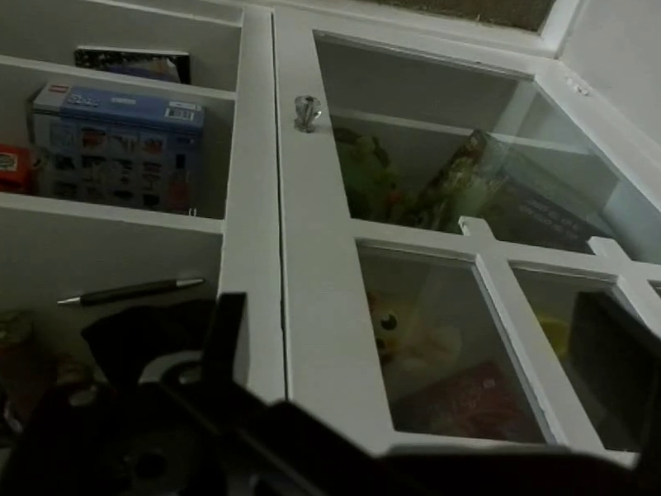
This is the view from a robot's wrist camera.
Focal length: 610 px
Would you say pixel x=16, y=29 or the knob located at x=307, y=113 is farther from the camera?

Looks like pixel x=16, y=29.

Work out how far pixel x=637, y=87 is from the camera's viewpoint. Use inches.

Roughly 32.6 inches from the viewpoint.

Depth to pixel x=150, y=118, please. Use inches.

That's 27.0 inches.

